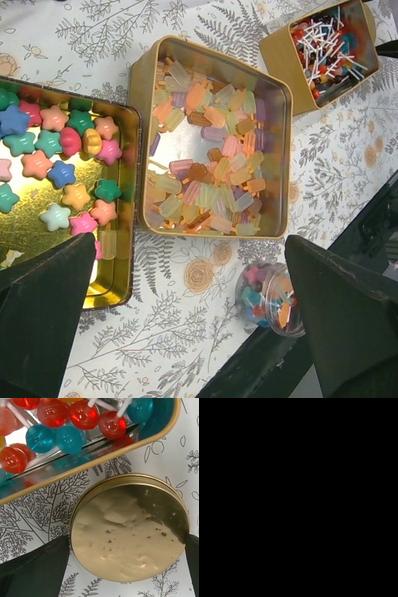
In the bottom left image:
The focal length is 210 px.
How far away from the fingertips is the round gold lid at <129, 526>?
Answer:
15mm.
